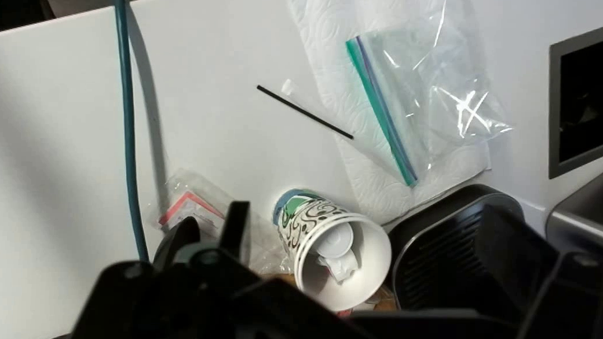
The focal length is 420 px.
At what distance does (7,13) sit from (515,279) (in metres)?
1.225

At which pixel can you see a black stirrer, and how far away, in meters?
(305,112), 0.433 meters

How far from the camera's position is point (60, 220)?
1.245 feet

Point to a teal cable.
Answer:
(129,136)

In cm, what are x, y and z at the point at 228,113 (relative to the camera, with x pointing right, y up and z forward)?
(-7.0, 5.4, 40.6)

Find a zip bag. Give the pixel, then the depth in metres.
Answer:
[420, 84], 0.472 metres

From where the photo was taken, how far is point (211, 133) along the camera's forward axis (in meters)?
0.405

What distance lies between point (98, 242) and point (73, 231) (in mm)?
25

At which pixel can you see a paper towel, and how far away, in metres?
(326, 26), 0.417 metres

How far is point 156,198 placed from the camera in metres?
0.401

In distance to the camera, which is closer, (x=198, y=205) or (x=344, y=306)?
(x=344, y=306)

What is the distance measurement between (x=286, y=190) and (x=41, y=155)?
231 millimetres

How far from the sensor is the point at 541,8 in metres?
0.507

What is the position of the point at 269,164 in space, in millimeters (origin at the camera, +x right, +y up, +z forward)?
(-33, 5, 436)

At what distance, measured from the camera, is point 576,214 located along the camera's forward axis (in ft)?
1.922

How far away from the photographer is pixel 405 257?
499 mm

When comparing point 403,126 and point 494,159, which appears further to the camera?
point 494,159

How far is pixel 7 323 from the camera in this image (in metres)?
0.390

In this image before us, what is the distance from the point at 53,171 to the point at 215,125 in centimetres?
14.8

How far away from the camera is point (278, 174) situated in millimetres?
443

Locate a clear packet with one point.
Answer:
[202,209]

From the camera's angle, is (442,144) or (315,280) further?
(442,144)
